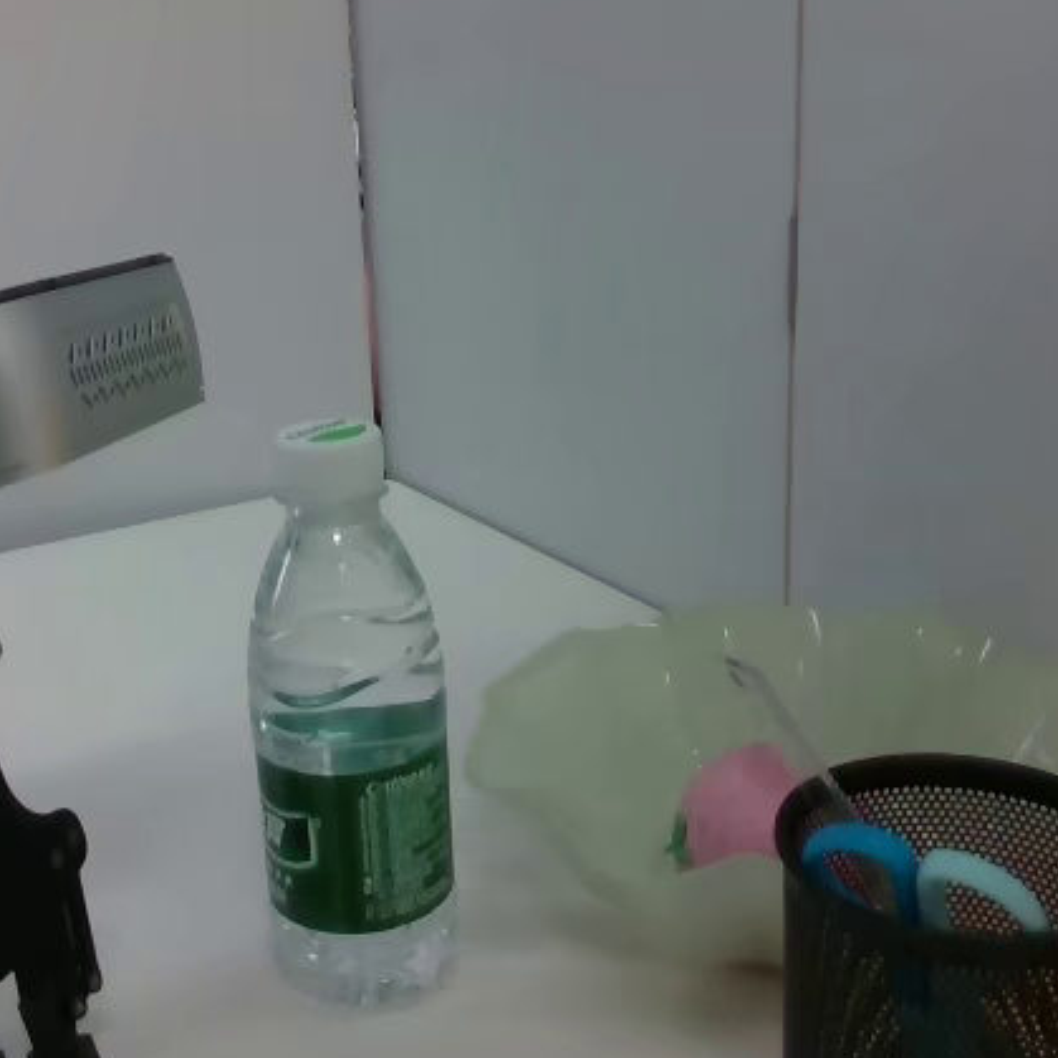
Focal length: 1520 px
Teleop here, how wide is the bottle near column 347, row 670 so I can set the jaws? In reality, the bottle near column 347, row 670 is 5.6 centimeters wide.
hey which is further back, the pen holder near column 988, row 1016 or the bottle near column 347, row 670 Between the pen holder near column 988, row 1016 and the bottle near column 347, row 670, the one lying at greater depth is the bottle.
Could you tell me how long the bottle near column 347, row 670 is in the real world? The estimated length of the bottle near column 347, row 670 is 18.0 centimeters.
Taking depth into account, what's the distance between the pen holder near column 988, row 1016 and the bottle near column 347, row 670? The segment joining the pen holder near column 988, row 1016 and the bottle near column 347, row 670 has a length of 19.0 centimeters.
